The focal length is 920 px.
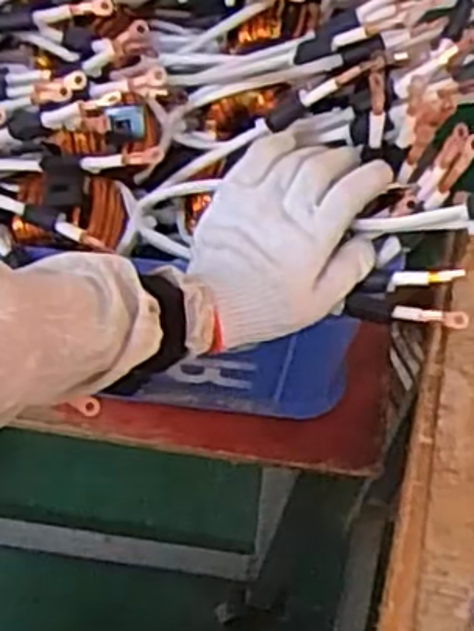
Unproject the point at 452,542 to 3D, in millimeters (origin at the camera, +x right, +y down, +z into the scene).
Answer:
(161, 171, 681)

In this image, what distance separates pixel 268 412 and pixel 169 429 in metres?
0.091

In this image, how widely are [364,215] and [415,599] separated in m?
0.279

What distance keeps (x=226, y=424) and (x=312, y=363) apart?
0.320 feet

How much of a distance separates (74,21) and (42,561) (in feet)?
2.958

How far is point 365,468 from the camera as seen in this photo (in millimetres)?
803

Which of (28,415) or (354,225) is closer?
(354,225)

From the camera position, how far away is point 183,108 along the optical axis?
705mm

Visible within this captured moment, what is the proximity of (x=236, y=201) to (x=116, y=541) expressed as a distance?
2.406 feet

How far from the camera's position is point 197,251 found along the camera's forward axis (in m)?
0.626

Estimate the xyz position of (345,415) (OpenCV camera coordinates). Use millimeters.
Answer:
(98, 91, 829)

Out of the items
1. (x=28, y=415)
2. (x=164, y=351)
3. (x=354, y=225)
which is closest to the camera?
(x=164, y=351)

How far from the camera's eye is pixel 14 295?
1.483 ft

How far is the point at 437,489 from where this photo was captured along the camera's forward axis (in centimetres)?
70.7

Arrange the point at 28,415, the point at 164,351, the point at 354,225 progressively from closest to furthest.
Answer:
the point at 164,351 → the point at 354,225 → the point at 28,415

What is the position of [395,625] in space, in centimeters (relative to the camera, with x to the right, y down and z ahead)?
(11.4, 22.4, 64.9)

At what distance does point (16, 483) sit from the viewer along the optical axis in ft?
4.928

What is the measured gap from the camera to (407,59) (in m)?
0.718

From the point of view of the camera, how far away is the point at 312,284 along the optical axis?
611 millimetres

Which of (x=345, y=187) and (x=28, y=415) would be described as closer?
(x=345, y=187)

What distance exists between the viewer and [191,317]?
56.3 cm

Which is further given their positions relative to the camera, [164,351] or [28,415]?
[28,415]

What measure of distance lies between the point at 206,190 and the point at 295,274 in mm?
104
